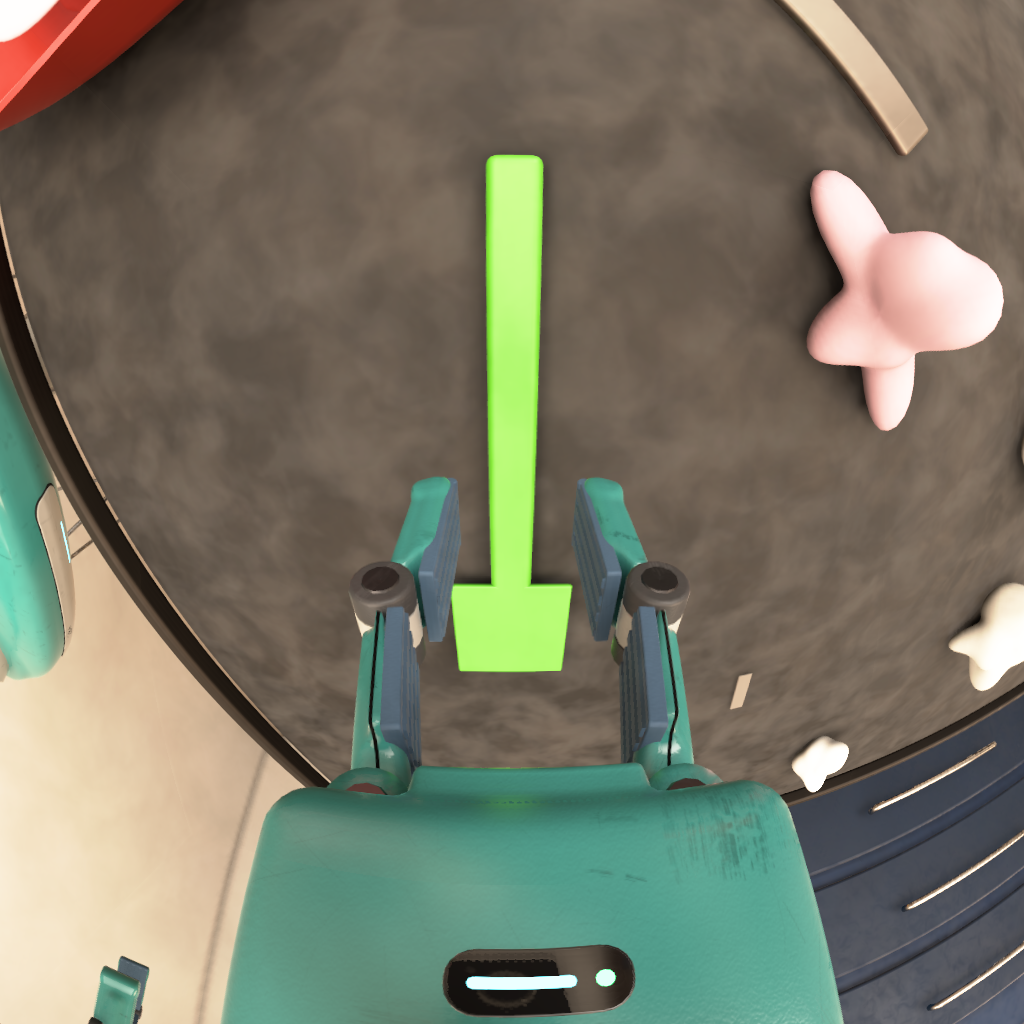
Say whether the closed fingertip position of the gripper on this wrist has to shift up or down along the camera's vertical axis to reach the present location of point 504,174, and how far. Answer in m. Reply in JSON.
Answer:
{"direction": "up", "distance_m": 0.135}

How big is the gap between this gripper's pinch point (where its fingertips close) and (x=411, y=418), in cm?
10.6

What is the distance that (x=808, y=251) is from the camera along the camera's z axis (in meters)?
0.17

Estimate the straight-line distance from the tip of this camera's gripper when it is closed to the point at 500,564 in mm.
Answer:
117

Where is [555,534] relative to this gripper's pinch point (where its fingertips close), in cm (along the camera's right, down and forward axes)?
(2.2, 0.4, 11.7)

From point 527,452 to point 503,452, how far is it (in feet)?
0.04

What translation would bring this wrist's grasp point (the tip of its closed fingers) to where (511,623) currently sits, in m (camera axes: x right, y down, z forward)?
(-0.002, 0.058, 0.140)

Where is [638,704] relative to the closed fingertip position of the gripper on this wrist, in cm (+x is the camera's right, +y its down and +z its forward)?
(2.2, 2.8, -5.6)

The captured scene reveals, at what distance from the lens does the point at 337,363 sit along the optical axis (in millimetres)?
199

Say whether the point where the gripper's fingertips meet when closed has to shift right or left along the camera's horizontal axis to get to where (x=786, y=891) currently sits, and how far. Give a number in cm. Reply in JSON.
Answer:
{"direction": "right", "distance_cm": 3.0}

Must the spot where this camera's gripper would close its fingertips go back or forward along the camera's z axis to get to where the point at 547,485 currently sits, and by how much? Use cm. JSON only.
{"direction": "forward", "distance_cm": 10.0}

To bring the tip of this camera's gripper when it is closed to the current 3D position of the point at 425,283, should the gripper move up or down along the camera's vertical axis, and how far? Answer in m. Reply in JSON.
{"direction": "up", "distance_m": 0.103}

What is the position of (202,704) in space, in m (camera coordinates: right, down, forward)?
(-1.224, 0.761, 1.497)

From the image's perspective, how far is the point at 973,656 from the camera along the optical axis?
0.30m

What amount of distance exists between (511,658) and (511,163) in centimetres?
27.0

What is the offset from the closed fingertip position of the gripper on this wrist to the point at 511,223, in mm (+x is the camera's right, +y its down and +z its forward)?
(-2, -118, 23)

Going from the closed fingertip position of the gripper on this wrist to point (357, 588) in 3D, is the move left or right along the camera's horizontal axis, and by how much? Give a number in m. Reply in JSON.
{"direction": "left", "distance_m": 0.035}

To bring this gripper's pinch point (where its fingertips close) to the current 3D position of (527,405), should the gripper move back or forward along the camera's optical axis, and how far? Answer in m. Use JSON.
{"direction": "forward", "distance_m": 0.066}

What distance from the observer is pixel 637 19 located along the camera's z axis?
0.371 feet
